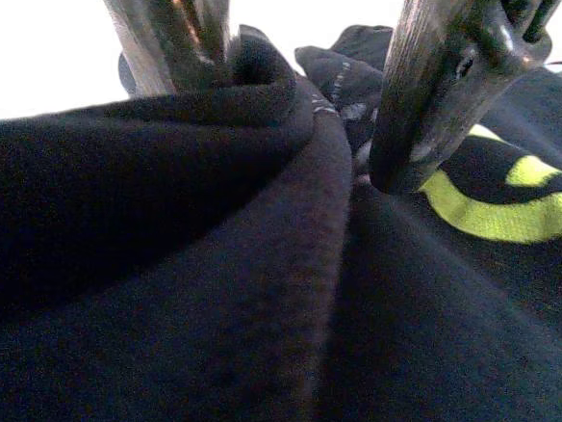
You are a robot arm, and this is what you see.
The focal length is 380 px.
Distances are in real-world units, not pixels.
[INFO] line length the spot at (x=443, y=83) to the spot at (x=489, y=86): 0.3in
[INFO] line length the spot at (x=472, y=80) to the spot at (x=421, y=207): 1.6in
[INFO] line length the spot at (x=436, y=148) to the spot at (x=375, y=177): 0.8in
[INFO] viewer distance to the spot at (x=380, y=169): 3.6in
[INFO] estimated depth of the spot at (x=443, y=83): 2.6in
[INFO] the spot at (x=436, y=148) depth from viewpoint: 3.1in
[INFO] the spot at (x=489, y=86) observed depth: 2.5in
